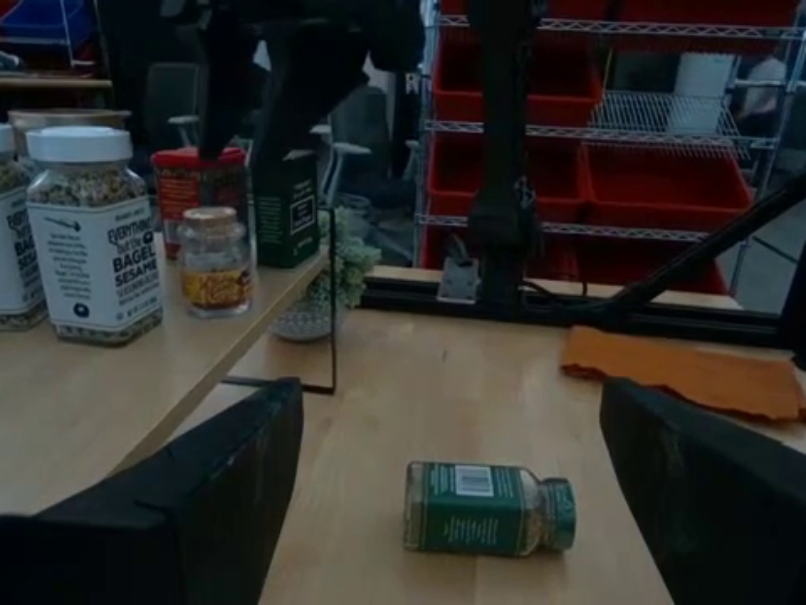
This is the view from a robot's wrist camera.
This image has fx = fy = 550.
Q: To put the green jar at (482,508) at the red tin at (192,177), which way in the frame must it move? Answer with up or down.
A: up
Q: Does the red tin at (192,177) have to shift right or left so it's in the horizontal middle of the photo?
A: right
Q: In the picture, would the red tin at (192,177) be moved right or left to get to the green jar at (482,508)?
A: right
